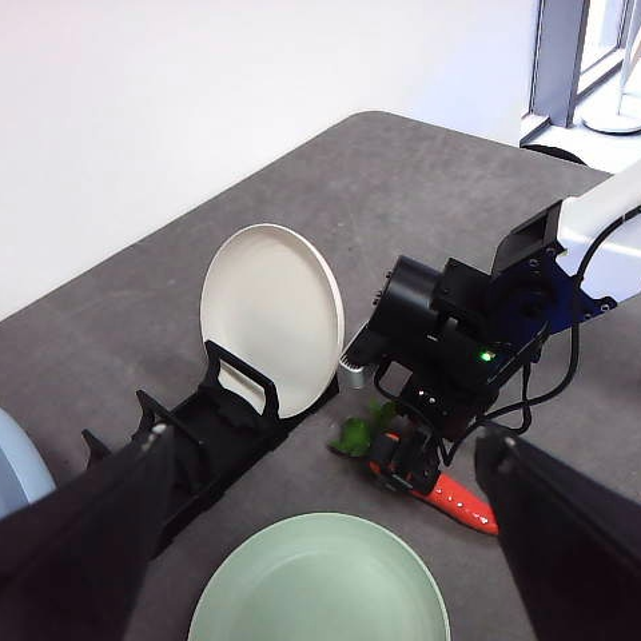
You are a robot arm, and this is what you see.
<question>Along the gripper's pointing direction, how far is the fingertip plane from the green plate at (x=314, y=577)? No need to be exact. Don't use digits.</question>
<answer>two hundred ninety millimetres</answer>
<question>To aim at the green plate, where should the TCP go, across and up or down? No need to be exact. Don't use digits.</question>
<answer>left by ten millimetres, down by three hundred ten millimetres</answer>
